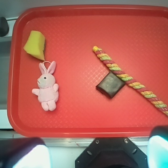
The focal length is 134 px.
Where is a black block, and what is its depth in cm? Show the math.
Location: (110, 85)
Endpoints: (102, 93), (117, 77)
Size in the image = sqrt((117 - 102)^2 + (93 - 77)^2) = 22 px
True size: about 4.7 cm
Distance from the camera = focal length * true size / size in the image = 134 * 4.7 / 22 = 28.6 cm
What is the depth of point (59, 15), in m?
0.318
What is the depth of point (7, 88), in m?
0.320
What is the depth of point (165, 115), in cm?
30.3
